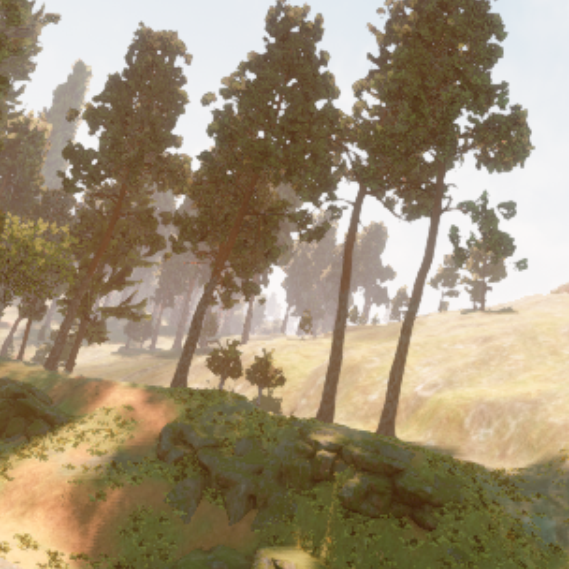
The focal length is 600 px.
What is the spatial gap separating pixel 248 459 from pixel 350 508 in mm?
6236

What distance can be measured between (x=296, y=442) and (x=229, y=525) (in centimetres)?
488

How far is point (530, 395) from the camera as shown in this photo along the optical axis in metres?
41.4

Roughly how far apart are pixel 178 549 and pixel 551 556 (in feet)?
54.3

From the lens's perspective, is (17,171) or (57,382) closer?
(57,382)

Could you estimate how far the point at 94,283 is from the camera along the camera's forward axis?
61.0 metres

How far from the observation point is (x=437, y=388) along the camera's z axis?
46812mm

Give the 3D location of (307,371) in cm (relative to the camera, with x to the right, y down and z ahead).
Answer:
(251, 765, 5834)

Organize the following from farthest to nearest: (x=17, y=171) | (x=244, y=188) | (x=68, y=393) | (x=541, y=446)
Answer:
1. (x=17, y=171)
2. (x=244, y=188)
3. (x=68, y=393)
4. (x=541, y=446)

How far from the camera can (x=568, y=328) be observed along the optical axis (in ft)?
180

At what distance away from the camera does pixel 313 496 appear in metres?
30.6

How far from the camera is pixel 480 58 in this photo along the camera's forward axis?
38191 mm

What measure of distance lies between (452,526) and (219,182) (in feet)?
98.9

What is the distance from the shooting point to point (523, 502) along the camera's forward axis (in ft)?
103

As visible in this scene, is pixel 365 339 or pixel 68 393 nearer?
pixel 68 393

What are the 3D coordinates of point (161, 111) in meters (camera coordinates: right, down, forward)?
(-10.85, -15.76, 53.20)

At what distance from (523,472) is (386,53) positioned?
32580 millimetres

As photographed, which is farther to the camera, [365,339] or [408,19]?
[365,339]

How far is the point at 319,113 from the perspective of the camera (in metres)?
44.2

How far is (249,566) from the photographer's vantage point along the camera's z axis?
91.8ft

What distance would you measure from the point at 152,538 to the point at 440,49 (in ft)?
122

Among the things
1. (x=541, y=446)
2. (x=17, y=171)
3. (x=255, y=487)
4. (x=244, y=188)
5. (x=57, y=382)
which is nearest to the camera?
(x=255, y=487)

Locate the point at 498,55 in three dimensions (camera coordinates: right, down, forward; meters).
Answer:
(15.91, -16.93, 40.79)
